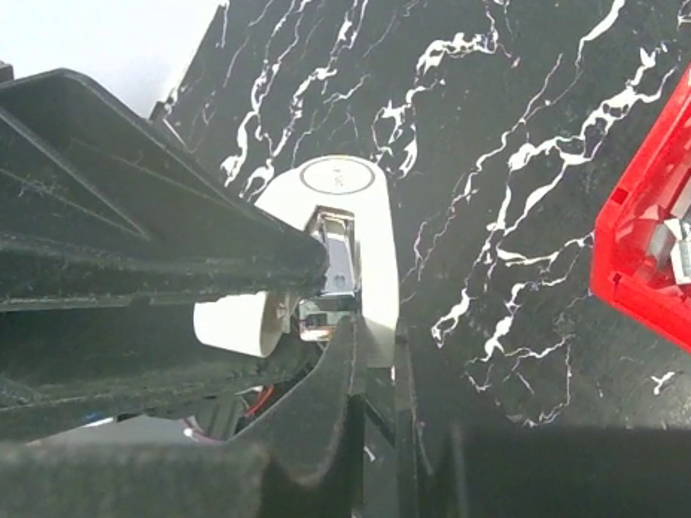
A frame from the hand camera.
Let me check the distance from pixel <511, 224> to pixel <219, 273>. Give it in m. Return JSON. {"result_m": 0.31}
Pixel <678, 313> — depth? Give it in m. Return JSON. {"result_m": 0.31}
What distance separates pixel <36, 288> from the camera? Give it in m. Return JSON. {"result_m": 0.12}
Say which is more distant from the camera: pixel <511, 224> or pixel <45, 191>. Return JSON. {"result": "pixel <511, 224>"}
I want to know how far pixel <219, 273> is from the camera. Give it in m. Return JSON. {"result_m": 0.13}
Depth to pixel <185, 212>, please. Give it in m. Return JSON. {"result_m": 0.15}
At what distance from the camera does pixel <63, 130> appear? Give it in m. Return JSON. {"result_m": 0.15}
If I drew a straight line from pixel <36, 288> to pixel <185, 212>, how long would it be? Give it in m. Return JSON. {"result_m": 0.03}
